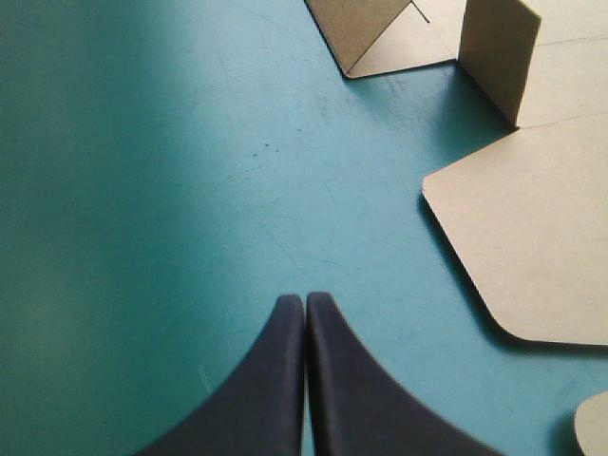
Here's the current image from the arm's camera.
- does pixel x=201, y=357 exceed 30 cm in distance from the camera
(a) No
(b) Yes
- (a)
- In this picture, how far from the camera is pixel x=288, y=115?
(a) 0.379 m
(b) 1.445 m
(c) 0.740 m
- (a)
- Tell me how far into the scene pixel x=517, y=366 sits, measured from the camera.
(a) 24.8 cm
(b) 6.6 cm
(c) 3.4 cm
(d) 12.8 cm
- (a)
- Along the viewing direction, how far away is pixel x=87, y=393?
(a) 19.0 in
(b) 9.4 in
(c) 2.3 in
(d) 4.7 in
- (b)
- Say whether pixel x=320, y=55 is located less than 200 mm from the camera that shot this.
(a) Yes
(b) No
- (b)
